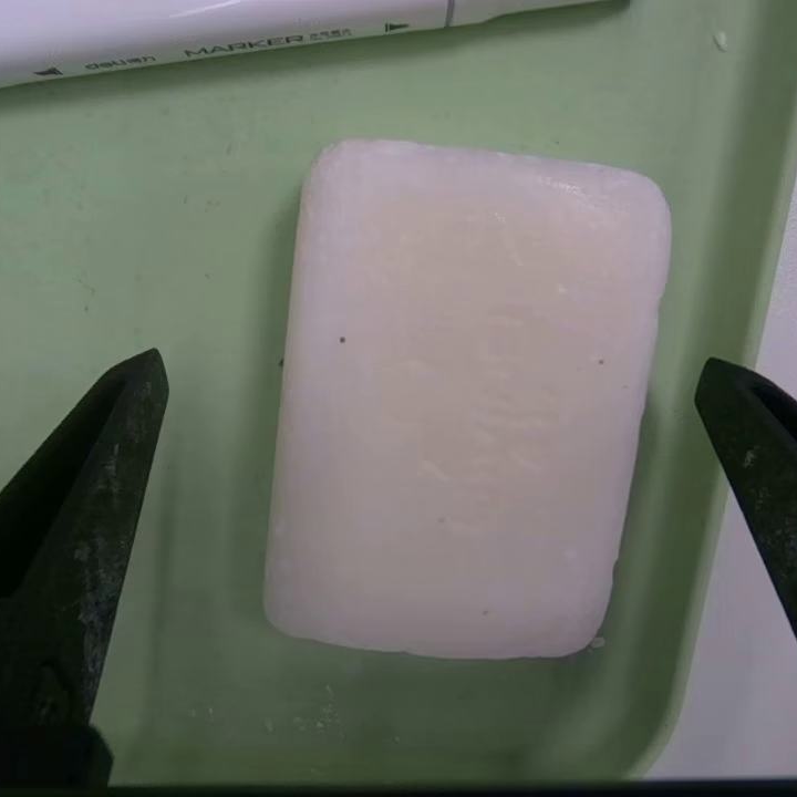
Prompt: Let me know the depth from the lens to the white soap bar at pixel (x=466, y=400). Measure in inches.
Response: roughly 4.5 in

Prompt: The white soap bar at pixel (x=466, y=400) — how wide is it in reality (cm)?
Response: roughly 5.9 cm

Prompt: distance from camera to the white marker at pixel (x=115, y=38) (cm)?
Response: roughly 12.0 cm

